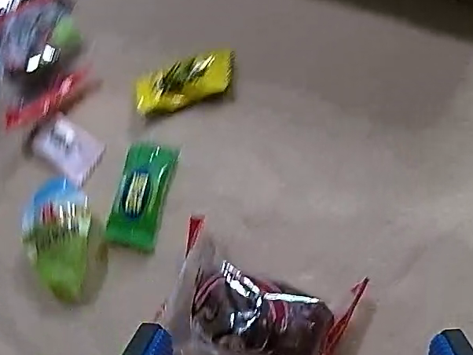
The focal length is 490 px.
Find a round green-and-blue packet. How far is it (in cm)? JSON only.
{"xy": [60, 238], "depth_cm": 20.2}
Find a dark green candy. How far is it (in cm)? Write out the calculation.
Pixel: (142, 196)
Edge pixels: (126, 248), (155, 144)
Apparent size = sqrt((155 - 126)**2 + (248 - 144)**2) = 108 px
Physical size ~ 5.1 cm
Depth = focal length * physical size / apparent size = 490 * 5.1 / 108 = 23.1 cm
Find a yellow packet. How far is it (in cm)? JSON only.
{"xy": [185, 81], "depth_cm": 22.9}
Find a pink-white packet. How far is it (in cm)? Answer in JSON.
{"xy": [66, 145], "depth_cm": 23.2}
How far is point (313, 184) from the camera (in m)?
0.208
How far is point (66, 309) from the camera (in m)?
0.208
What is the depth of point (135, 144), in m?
0.226
